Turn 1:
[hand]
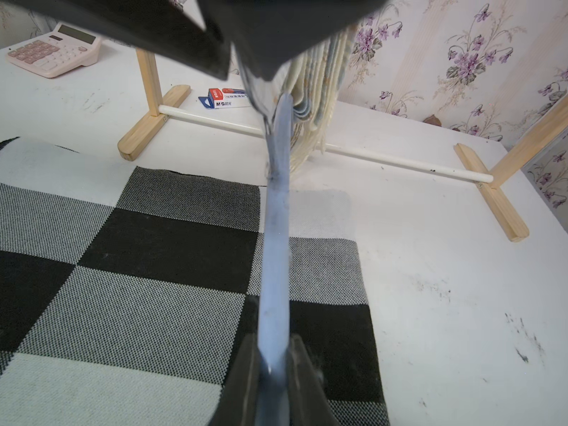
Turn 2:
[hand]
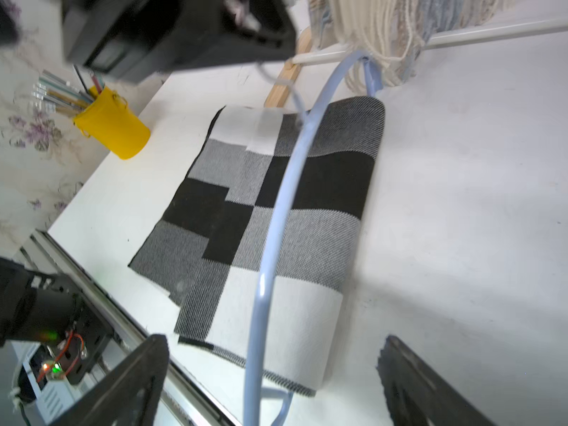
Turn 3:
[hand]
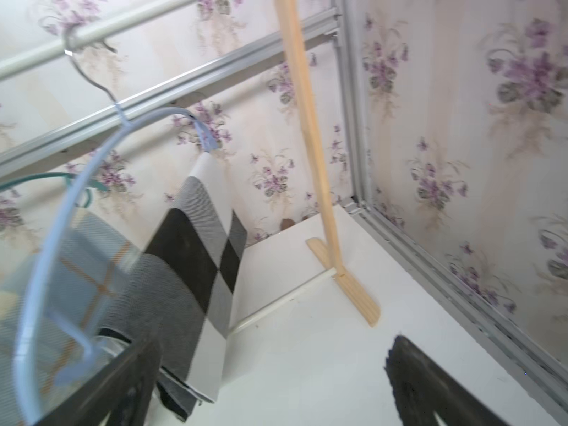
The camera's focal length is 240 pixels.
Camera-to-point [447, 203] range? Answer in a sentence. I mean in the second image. From where the picture was taken, point [447, 203] is about 24.4 cm away.
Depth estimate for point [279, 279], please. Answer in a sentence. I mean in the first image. The depth at point [279, 279] is 9.0 cm.
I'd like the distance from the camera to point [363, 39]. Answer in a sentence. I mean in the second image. Measured from the camera, point [363, 39] is 27.0 cm away.
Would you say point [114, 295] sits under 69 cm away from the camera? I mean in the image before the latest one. yes
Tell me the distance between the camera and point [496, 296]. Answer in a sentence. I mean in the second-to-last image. Looking through the camera, point [496, 296] is about 20.0 cm away.
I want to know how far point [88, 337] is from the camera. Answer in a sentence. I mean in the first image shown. Seen from the camera, point [88, 337] lies at a depth of 18.8 cm.
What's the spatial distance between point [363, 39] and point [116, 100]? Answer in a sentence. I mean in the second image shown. The distance of point [363, 39] from point [116, 100] is about 45.1 cm.
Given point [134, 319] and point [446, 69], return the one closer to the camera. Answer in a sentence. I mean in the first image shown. Checking point [134, 319] against point [446, 69], the one with less depth is point [134, 319].
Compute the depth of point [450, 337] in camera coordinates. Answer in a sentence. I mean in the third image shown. The camera is separated from point [450, 337] by 36.5 cm.
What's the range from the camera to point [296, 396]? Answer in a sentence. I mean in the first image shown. Judging by eye, point [296, 396] is 6.6 cm from the camera.
